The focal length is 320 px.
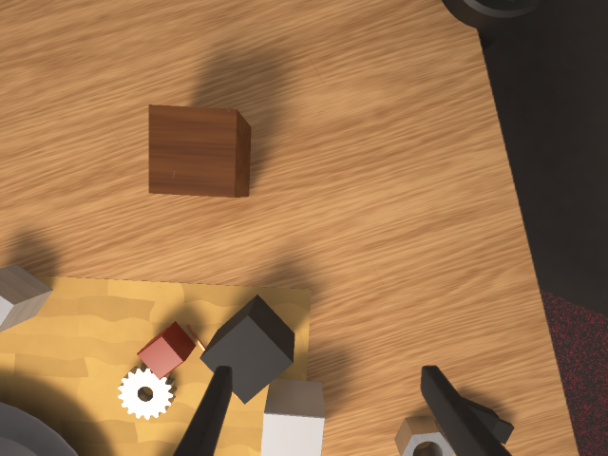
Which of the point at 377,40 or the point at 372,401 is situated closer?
the point at 377,40

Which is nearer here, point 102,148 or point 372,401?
point 102,148

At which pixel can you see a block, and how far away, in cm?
(198, 151), 20.3 cm

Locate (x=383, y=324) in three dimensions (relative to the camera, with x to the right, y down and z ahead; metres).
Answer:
(0.068, 0.082, 0.273)

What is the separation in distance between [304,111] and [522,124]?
1.828 feet

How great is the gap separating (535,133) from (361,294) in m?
0.541

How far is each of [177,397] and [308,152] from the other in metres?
0.239

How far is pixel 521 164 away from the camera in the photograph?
64.8cm

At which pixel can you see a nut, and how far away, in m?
(419,433), 0.262 m

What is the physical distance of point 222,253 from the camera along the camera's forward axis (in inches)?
10.49

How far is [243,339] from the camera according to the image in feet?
0.737

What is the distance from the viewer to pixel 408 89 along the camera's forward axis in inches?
9.93

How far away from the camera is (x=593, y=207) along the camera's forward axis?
51.4cm

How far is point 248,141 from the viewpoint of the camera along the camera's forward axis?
0.806ft

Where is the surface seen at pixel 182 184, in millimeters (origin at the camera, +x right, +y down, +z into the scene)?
(-78, -28, 205)

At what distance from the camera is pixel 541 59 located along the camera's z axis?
1.723 ft

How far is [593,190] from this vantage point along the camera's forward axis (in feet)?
1.655

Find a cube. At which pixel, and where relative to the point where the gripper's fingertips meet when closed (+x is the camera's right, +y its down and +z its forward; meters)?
[252, 348], offset (-0.044, 0.035, 0.119)

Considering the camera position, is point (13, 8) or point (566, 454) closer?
point (13, 8)

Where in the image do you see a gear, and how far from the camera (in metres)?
(141,397), 0.272 metres

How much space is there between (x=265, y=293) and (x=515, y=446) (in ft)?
0.858
